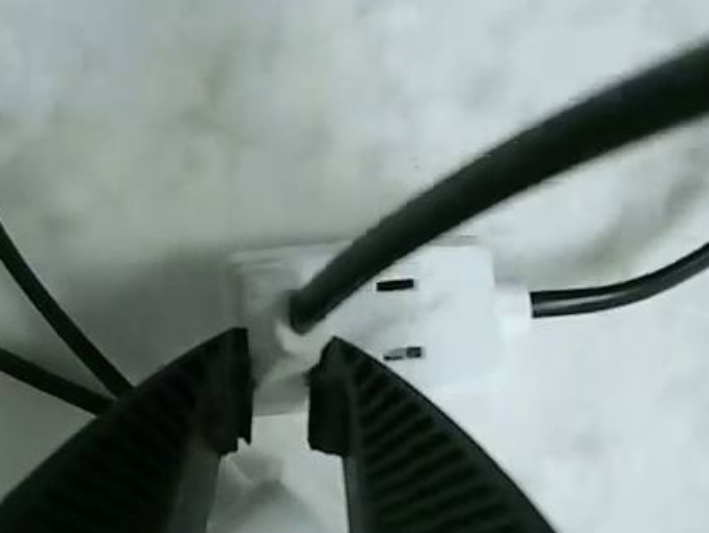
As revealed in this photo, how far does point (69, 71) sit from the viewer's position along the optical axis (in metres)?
0.15

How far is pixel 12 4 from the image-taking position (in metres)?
0.15

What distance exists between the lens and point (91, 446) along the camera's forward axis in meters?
0.10

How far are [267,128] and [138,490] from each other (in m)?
0.08

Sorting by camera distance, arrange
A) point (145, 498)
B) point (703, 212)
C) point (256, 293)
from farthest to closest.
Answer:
1. point (703, 212)
2. point (256, 293)
3. point (145, 498)

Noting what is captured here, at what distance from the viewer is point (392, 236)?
105 mm

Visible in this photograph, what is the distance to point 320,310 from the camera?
127mm

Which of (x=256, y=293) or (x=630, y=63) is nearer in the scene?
(x=256, y=293)

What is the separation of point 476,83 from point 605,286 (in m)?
0.05

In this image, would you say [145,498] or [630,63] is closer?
[145,498]

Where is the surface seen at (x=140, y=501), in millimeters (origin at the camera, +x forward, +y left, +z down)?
(93, 26, 29)

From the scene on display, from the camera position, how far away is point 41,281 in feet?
0.49

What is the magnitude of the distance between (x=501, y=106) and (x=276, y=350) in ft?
0.23

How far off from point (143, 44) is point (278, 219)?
4.5 centimetres

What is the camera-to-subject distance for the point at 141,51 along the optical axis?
6.03 inches

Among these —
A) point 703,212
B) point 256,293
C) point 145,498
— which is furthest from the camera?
point 703,212

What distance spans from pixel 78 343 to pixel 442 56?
9.4 centimetres

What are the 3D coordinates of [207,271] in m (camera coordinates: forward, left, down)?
(0.151, 0.030, 0.001)

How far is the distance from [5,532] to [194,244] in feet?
0.25

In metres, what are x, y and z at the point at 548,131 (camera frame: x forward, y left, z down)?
(0.080, -0.020, -0.014)

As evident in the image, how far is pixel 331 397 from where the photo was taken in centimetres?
12.2

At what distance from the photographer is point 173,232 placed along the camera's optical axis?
0.497 feet
